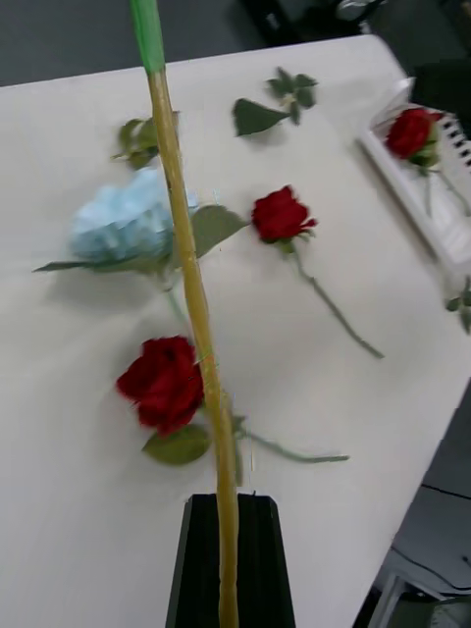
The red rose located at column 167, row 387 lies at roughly 13 inches from the camera.
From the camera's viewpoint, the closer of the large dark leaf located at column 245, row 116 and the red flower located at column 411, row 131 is the large dark leaf.
